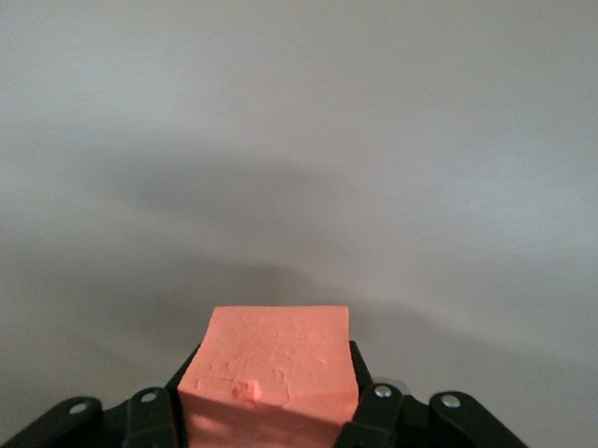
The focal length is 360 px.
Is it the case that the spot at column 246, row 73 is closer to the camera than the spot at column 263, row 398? No.
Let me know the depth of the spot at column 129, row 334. 25.6 centimetres.
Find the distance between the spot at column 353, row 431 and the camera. 8.8 centimetres.
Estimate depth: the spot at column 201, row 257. 24.3 centimetres.
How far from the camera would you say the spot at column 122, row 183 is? 24.2 centimetres.
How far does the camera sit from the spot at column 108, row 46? 23.4 centimetres.
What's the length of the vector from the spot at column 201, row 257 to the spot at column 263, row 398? 14.2 centimetres.
